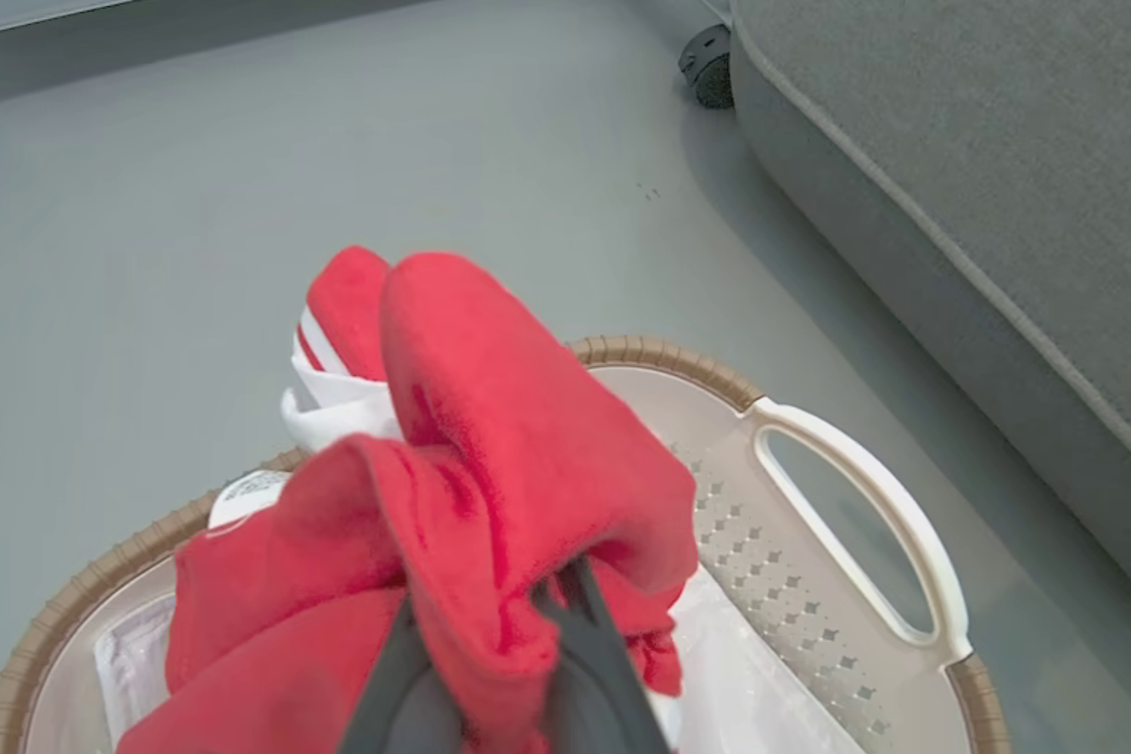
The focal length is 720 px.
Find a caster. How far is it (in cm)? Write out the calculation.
Position in the image: (708, 52)
Edges: (703, 31), (707, 108)
Span in the image = √((707 − 703)² + (108 − 31)²) = 77 px
Actual span ≈ 5.8 cm
Distance from the camera = focal length × actual span ÷ span in the image = 720 × 5.8 ÷ 77 = 54.2 cm
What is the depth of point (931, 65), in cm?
35.3
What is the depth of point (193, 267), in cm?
46.4
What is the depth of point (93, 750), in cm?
23.1
